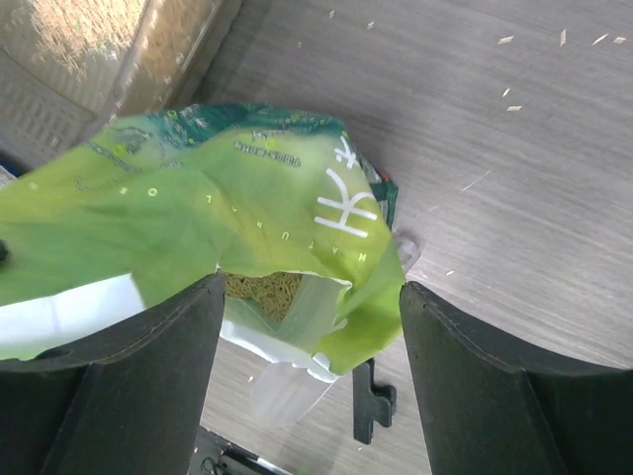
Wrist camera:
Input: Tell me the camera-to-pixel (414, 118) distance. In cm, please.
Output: About 32.8 centimeters
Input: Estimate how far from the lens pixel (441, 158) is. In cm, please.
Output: About 33.1 centimeters
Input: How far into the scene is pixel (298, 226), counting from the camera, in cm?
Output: About 18.5 centimeters
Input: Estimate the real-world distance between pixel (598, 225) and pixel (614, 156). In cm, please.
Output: About 5.5 centimeters
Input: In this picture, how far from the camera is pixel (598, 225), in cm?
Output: About 31.6 centimeters
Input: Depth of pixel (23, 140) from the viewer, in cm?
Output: About 33.2 centimeters
